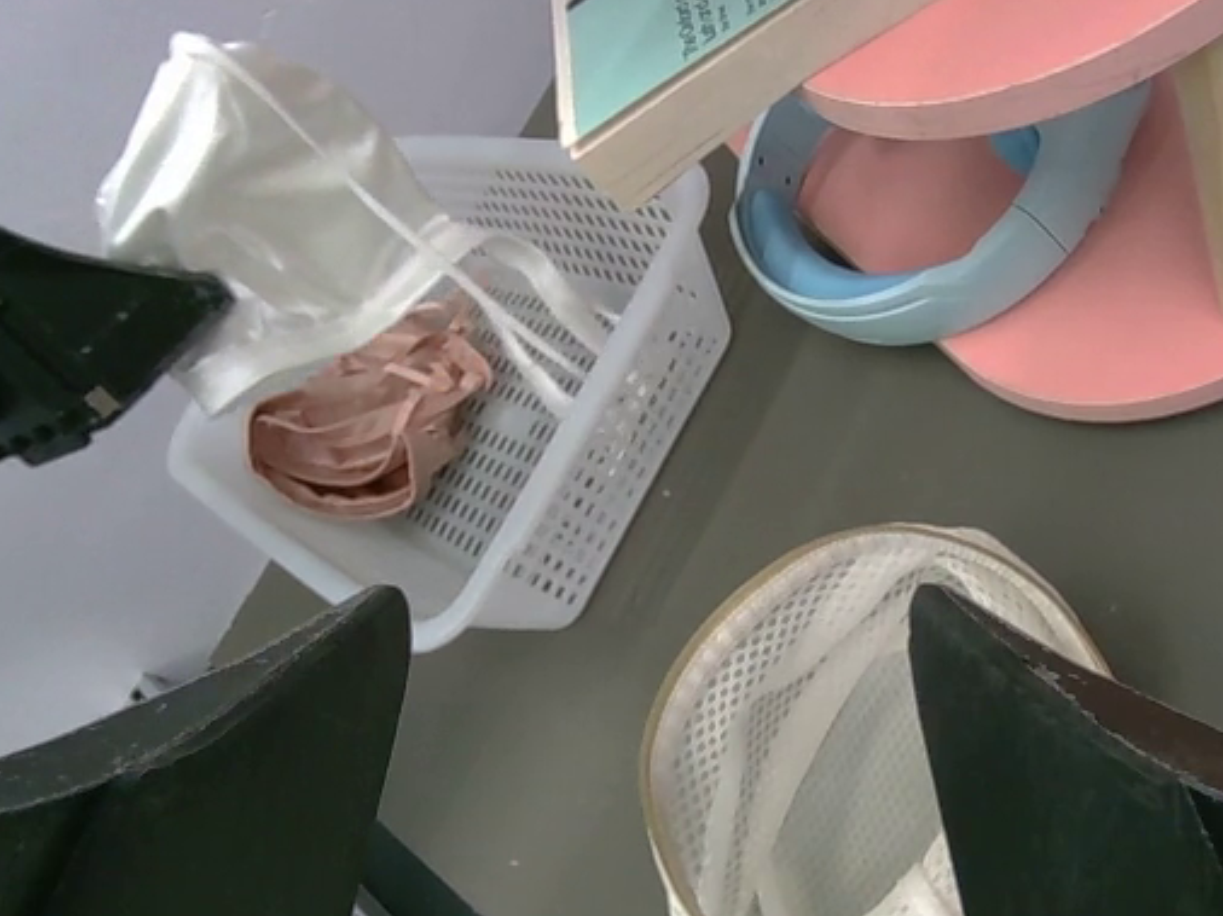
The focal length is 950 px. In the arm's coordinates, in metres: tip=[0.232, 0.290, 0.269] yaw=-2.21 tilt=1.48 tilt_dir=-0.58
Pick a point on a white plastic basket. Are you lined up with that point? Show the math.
White plastic basket: at (506, 547)
Where the gripper would land if lowered straight down: (1052, 875)
Offset right in the picture ≈ -0.170 m
Offset up in the picture ≈ 0.129 m
Picture right, in the arm's axes = (cos(yaw), sin(yaw)) = (cos(-2.21), sin(-2.21)) = (-0.597, -0.803)
Picture up, in the arm's axes = (-sin(yaw), cos(yaw)) = (0.803, -0.597)
Move = offset right · picture right + offset up · picture up = -0.170 · (-0.597, -0.803) + 0.129 · (0.803, -0.597) = (0.205, 0.059) m
New position = tip + move = (0.232, 0.290) + (0.205, 0.059) = (0.437, 0.349) m
Distance to move = √(0.205² + 0.059²) = 0.213 m
Lined up (within 0.02 m)? 0.213 ≥ 0.02, so no
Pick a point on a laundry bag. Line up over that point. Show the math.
Laundry bag: at (791, 808)
Where the gripper would land if lowered straight down: (1052, 875)
Offset right in the picture ≈ -0.088 m
Offset up in the picture ≈ 0.030 m
Picture right, in the arm's axes = (cos(yaw), sin(yaw)) = (cos(-2.21), sin(-2.21)) = (-0.597, -0.803)
Picture up, in the arm's axes = (-sin(yaw), cos(yaw)) = (0.803, -0.597)
Move = offset right · picture right + offset up · picture up = -0.088 · (-0.597, -0.803) + 0.030 · (0.803, -0.597) = (0.077, 0.053) m
New position = tip + move = (0.232, 0.290) + (0.077, 0.053) = (0.309, 0.343) m
Distance to move = √(0.077² + 0.053²) = 0.093 m
Lined up before the move (within 0.02 m)? 0.093 ≥ 0.02, so no
